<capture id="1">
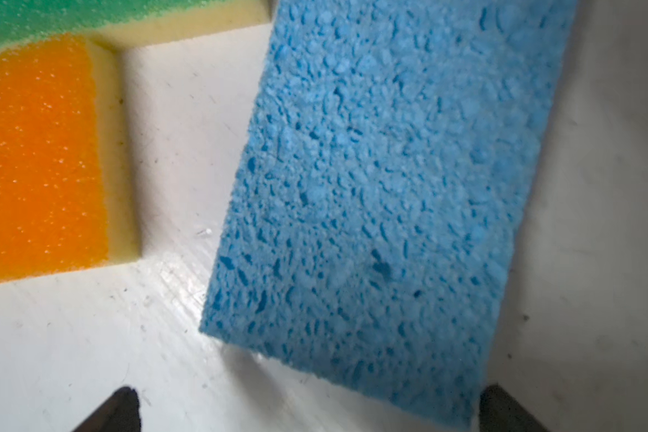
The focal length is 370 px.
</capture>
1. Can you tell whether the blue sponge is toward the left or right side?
right
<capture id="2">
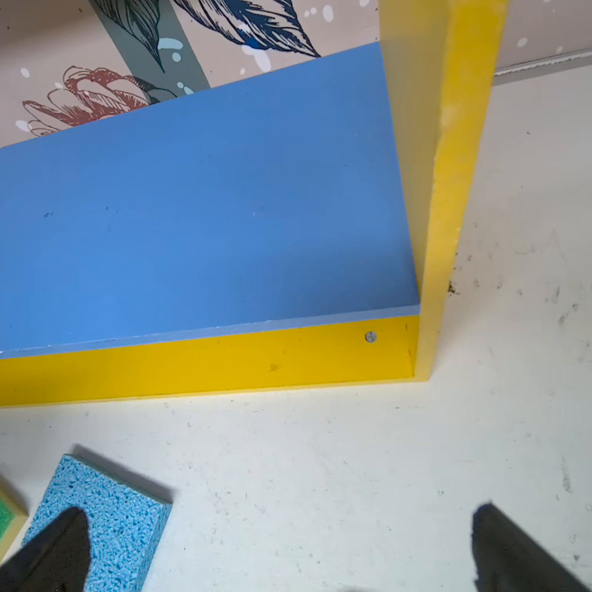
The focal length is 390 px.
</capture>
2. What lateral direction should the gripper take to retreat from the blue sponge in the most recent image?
right
